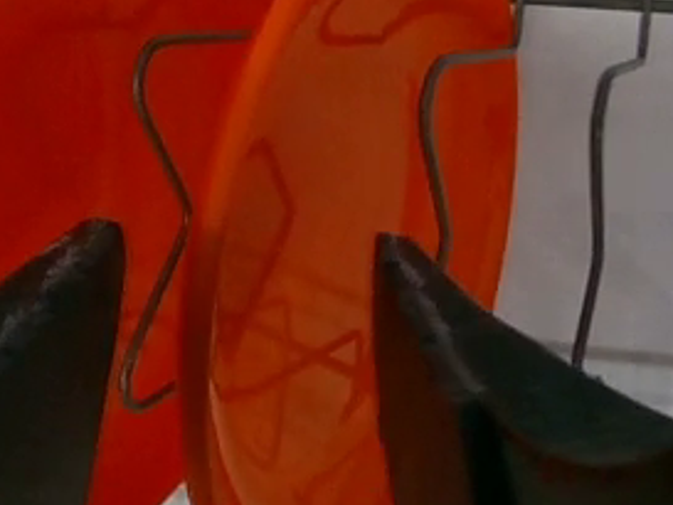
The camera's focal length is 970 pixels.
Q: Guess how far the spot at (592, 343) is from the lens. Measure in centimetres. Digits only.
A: 27.8
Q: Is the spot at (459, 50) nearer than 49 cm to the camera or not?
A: Yes.
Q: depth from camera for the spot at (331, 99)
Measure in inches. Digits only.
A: 7.0
